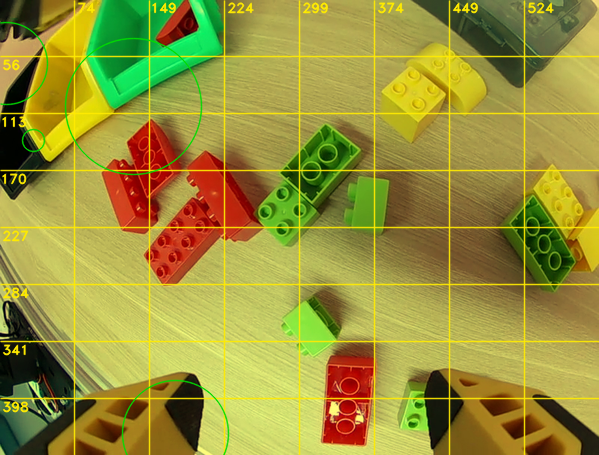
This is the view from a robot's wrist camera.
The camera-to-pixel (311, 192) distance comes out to 209 mm.
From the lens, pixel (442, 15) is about 204 mm away.
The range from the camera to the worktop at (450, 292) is 201 mm.
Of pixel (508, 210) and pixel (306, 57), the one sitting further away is pixel (306, 57).
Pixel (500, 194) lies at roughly 199 mm from the camera.
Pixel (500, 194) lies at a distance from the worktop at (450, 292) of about 82 mm.
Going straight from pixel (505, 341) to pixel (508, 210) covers 98 mm.
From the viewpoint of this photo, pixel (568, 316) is 179 mm away.
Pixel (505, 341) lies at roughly 189 mm from the camera.
